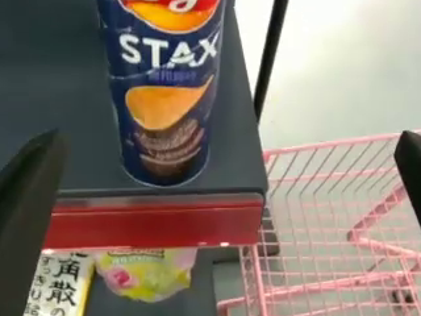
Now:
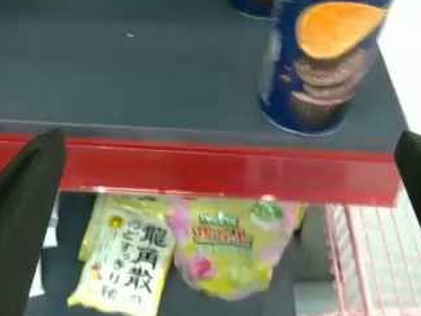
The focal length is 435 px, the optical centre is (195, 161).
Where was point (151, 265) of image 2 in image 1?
[73, 277]
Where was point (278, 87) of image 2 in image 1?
[127, 150]
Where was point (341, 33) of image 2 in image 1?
[165, 109]
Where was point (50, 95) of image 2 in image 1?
out of view
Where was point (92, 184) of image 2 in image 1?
out of view
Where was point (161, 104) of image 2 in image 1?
hidden
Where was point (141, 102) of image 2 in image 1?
[1, 162]
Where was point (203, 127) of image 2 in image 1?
[62, 187]
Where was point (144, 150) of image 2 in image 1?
hidden
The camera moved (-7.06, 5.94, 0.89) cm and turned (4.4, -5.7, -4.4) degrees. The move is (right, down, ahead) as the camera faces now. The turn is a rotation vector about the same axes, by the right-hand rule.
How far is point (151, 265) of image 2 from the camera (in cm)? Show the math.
Match in image 1: (73, 277)
Lens distortion: small
Corrected for the turn = (73, 277) rotated by (-4.4, 5.7, 4.4) degrees = (107, 302)
Shift in x = 107 - 151 = -44 px
Pixels from centre = 107 - 195 = -88 px
Depth = (focal length × move right - pixels from centre × move ahead) / shift = (435 × (-7.06) - (-88) × 0.89) / (-44) = (-3071.1 - (-78.32)) / (-44) = -2992.78 / (-44) = 68.0 cm
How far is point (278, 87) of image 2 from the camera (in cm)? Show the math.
Match in image 1: (127, 150)
Lens distortion: small
Corrected for the turn = (127, 150) rotated by (-4.4, 5.7, 4.4) degrees = (171, 180)
Shift in x = 171 - 278 = -107 px
Pixels from centre = 171 - 195 = -24 px
Depth = (focal length × move right - pixels from centre × move ahead) / shift = (435 × (-7.06) - (-24) × 0.89) / (-107) = (-3071.1 - (-21.36)) / (-107) = -3049.74 / (-107) = 28.5 cm
